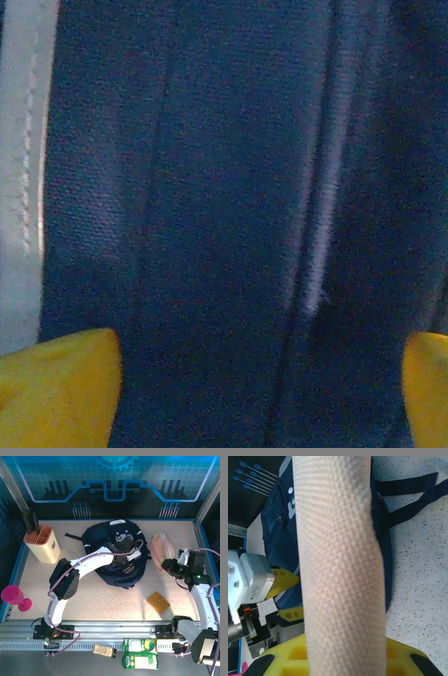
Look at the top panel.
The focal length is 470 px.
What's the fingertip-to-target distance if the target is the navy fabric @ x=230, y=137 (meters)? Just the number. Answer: 0.044
